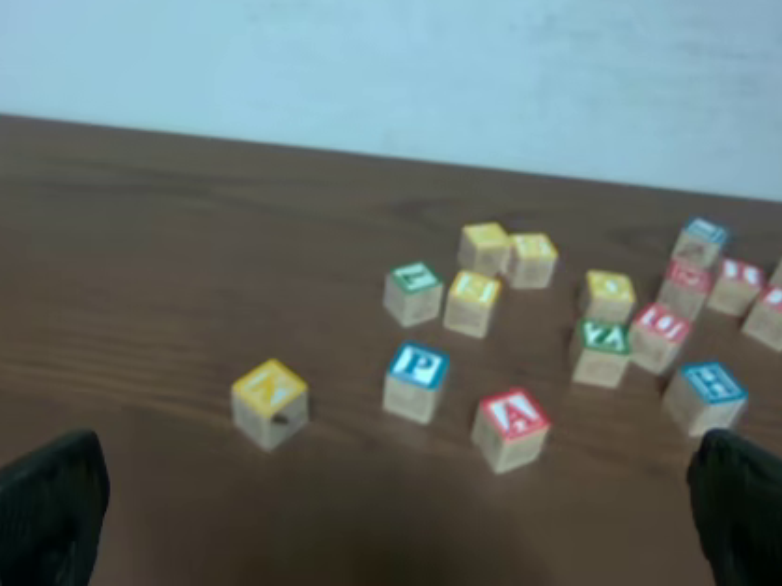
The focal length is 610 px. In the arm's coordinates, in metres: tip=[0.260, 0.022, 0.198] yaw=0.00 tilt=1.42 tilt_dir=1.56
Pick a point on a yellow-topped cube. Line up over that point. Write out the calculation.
Yellow-topped cube: at (484, 252)
Where the gripper would land: below the picture
Offset right in the picture ~ 0.083 m
Offset up in the picture ~ 0.318 m
Picture right, in the arm's axes = (cos(yaw), sin(yaw)) = (cos(0.00), sin(0.00)) = (1.000, 0.000)
Picture up, in the arm's axes = (-sin(yaw), cos(yaw)) = (0.000, 1.000)
Move = offset right * picture right + offset up * picture up = 0.083 * (1.000, 0.000) + 0.318 * (0.000, 1.000) = (0.083, 0.318) m
Target = tip + move = (0.260, 0.022) + (0.083, 0.318) = (0.343, 0.340) m
Distance to move = sqrt(0.083**2 + 0.318**2) = 0.329 m
Lined up before the move (within 0.02 m)? 0.329 >= 0.02, so no
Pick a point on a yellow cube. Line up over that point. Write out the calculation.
Yellow cube: at (532, 251)
Where the gripper would land: below the picture
Offset right in the picture ~ 0.119 m
Offset up in the picture ~ 0.318 m
Picture right, in the arm's axes = (cos(yaw), sin(yaw)) = (cos(0.00), sin(0.00)) = (1.000, 0.000)
Picture up, in the arm's axes = (-sin(yaw), cos(yaw)) = (0.000, 1.000)
Move = offset right * picture right + offset up * picture up = 0.119 * (1.000, 0.000) + 0.318 * (0.000, 1.000) = (0.119, 0.318) m
Target = tip + move = (0.260, 0.022) + (0.119, 0.318) = (0.379, 0.340) m
Distance to move = sqrt(0.119**2 + 0.318**2) = 0.340 m
Lined up before the move (within 0.02 m)? 0.340 >= 0.02, so no
